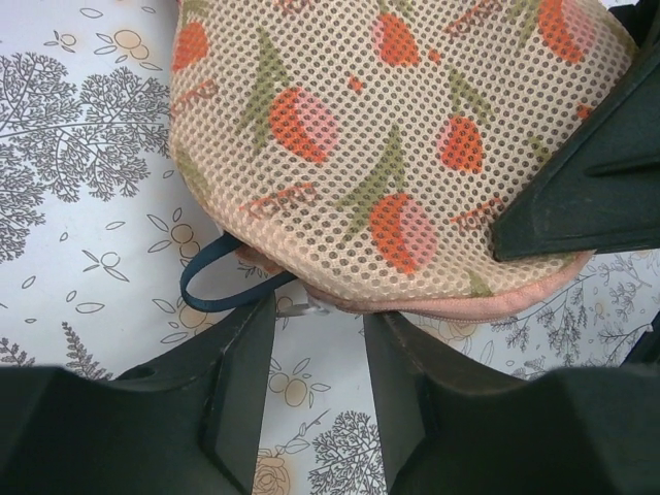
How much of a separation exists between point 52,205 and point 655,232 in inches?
8.43

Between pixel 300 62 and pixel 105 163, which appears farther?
pixel 105 163

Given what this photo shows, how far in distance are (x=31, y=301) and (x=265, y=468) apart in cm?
12.0

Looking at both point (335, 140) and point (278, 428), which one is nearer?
point (335, 140)

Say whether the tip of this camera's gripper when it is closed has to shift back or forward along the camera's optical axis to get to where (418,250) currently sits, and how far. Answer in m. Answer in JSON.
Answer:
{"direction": "back", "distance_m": 0.031}

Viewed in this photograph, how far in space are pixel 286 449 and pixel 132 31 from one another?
0.209 meters

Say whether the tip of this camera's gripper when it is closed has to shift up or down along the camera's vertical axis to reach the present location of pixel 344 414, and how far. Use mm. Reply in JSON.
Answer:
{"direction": "down", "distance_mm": 63}

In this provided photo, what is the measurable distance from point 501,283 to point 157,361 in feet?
0.323

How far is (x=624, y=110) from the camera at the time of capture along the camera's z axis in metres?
0.124

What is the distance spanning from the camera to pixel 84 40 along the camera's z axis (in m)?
0.179

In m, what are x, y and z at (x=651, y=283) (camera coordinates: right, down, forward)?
(0.282, 0.027, 0.342)

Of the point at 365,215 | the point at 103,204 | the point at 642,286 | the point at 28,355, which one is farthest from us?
the point at 642,286

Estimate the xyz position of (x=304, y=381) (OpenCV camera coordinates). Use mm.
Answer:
(-8, 63, 195)

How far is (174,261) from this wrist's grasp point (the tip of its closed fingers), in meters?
0.072

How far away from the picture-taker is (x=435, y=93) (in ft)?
0.442

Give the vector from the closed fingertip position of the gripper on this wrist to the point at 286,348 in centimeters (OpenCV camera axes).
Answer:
(-1.6, 2.8, 4.5)

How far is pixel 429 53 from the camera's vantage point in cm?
13.8

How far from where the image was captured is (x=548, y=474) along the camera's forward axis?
0.034 meters

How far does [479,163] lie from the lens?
13.2cm

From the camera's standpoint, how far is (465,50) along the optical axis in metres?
0.141

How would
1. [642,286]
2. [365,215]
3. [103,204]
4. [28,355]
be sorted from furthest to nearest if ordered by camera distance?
[642,286] > [103,204] > [28,355] > [365,215]

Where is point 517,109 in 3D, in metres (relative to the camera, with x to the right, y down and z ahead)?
(0.065, -0.047, 0.133)

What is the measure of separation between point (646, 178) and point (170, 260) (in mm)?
177

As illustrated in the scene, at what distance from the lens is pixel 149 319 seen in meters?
0.171

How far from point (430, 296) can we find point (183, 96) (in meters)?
0.101

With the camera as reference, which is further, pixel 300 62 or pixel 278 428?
pixel 278 428

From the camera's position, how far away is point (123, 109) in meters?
0.181
